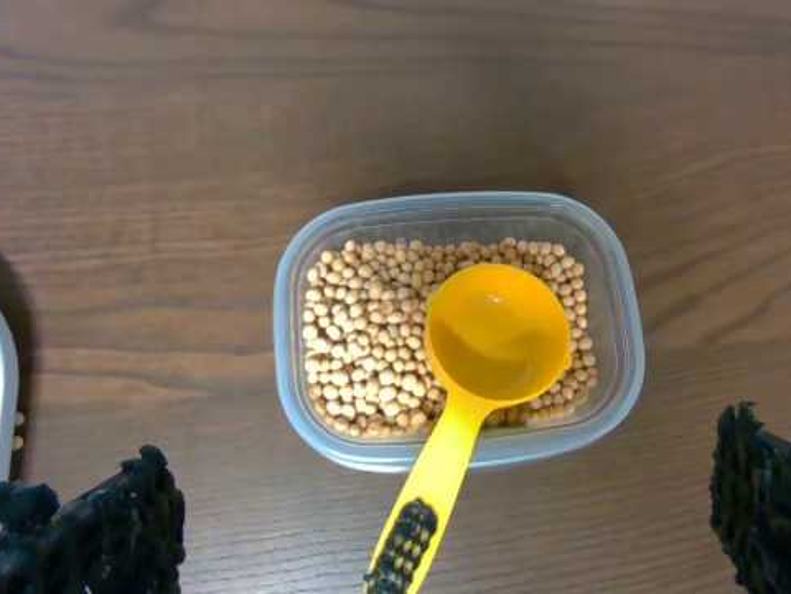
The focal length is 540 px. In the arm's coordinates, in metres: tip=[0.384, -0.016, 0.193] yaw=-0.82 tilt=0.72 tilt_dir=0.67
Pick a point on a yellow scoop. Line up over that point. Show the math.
Yellow scoop: at (495, 330)
Spot straight below the gripper: (405, 469)
Offset right in the image ≈ 0.041 m
Offset up in the image ≈ 0.060 m
Image right, in the arm's axes = (cos(yaw), sin(yaw)) = (cos(-0.82), sin(-0.82)) = (0.682, -0.731)
Image up, in the arm's axes = (-sin(yaw), cos(yaw)) = (0.731, 0.682)
Move = offset right · image right + offset up · image up = 0.041 · (0.682, -0.731) + 0.060 · (0.731, 0.682) = (0.072, 0.011) m
Goal = tip + move = (0.384, -0.016) + (0.072, 0.011) = (0.456, -0.005) m
Distance to move = √(0.072² + 0.011²) = 0.073 m
Lined up already (within 0.02 m)? 0.073 ≥ 0.02, so no
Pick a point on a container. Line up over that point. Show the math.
Container: at (485, 216)
Spot straight below the gripper: (405, 469)
Offset right in the image ≈ 0.036 m
Offset up in the image ≈ 0.115 m
Image right, in the arm's axes = (cos(yaw), sin(yaw)) = (cos(-0.82), sin(-0.82)) = (0.682, -0.731)
Image up, in the arm's axes = (-sin(yaw), cos(yaw)) = (0.731, 0.682)
Move = offset right · image right + offset up · image up = 0.036 · (0.682, -0.731) + 0.115 · (0.731, 0.682) = (0.109, 0.052) m
Goal = tip + move = (0.384, -0.016) + (0.109, 0.052) = (0.493, 0.036) m
Distance to move = √(0.109² + 0.052²) = 0.121 m
Lined up already (within 0.02 m)? 0.121 ≥ 0.02, so no
